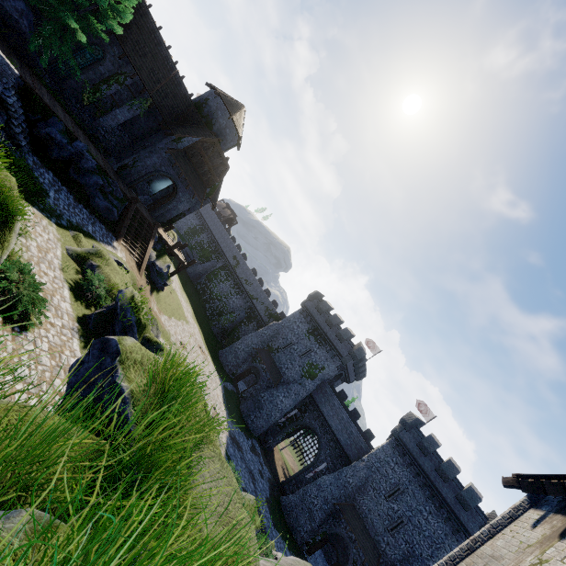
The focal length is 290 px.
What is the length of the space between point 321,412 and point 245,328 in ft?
56.6

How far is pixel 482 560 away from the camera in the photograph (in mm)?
7164

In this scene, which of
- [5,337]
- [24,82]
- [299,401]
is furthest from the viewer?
[299,401]

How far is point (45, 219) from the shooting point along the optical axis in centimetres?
1450

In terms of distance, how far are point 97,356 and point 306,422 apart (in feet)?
126

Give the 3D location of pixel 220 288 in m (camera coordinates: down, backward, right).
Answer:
(1.14, -52.79, -11.10)

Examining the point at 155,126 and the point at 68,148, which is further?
the point at 155,126

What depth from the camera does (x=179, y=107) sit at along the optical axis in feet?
89.3

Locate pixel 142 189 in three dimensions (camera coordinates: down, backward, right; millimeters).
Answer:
(-10878, -34800, -16405)

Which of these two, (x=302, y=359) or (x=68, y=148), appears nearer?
(x=68, y=148)

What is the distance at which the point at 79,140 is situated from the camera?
20.2 meters

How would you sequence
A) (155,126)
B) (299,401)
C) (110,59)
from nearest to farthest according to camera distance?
(110,59)
(155,126)
(299,401)

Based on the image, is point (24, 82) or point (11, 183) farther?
point (24, 82)

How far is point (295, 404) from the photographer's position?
37117 mm

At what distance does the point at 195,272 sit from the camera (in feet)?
179

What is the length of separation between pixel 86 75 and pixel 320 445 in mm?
42446

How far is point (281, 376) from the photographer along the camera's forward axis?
38061 millimetres

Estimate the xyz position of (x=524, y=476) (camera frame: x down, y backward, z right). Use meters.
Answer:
(5.80, -8.64, 7.22)

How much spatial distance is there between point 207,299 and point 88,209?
1294 inches

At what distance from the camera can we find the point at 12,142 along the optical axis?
1582 centimetres

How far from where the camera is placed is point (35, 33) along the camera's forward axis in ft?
57.8

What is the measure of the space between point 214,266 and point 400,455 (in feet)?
137

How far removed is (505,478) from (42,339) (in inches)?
596
